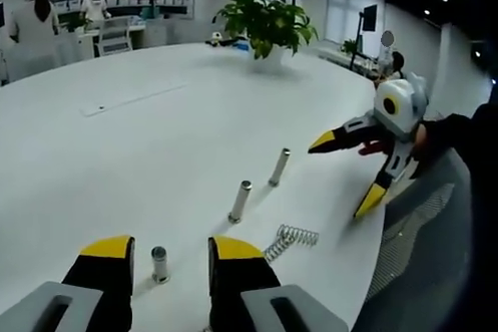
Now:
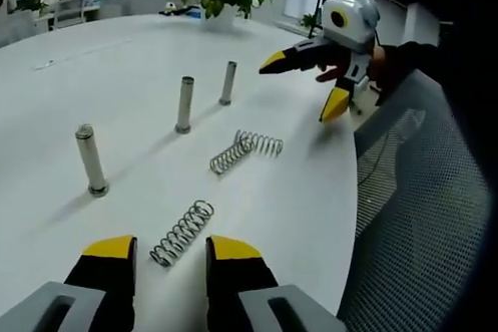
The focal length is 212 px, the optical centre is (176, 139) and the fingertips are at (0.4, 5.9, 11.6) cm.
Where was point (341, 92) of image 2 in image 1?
[378, 190]
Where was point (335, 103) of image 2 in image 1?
[371, 201]
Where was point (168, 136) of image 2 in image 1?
[222, 225]
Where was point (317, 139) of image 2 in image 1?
[349, 224]
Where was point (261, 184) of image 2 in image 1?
[297, 270]
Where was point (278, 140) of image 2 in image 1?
[314, 233]
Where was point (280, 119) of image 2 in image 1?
[320, 199]
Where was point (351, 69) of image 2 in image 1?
[392, 161]
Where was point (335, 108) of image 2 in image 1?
[370, 206]
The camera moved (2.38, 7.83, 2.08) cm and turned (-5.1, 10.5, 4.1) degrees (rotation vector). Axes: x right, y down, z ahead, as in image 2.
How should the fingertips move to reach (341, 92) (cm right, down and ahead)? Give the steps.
Same point in image 1: (378, 190)
Lens distortion: too large to triangulate
Depth ≈ 18.0 cm
Right of the camera ≈ 18.4 cm
Down from the camera ≈ -5.2 cm
Offset = (right, down, depth) − fingertips = (18.4, -5.2, 18.0) − (0.4, 5.9, 11.6) = (18.0, -11.1, 6.4) cm
Between the fingers? no
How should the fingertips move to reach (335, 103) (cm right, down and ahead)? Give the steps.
Same point in image 1: (371, 201)
Lens distortion: too large to triangulate
Depth ≈ 18.0 cm
Right of the camera ≈ 17.2 cm
Down from the camera ≈ -3.8 cm
Offset = (right, down, depth) − fingertips = (17.2, -3.8, 18.0) − (0.4, 5.9, 11.6) = (16.8, -9.7, 6.4) cm
Between the fingers? no
